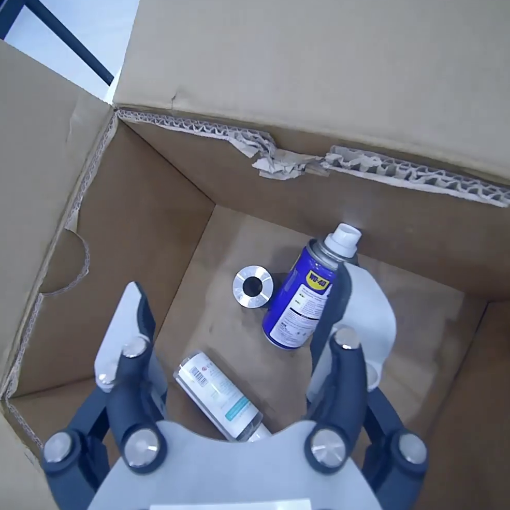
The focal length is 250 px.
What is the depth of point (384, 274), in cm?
24.1
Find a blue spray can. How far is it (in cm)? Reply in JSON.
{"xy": [302, 299], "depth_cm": 19.8}
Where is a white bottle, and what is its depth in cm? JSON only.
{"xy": [219, 397], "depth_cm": 23.2}
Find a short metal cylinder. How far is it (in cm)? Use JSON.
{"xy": [252, 286], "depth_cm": 25.6}
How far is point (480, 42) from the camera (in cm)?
8.5
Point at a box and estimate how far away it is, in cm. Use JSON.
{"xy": [338, 60], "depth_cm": 11.3}
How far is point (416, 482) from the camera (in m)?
0.065
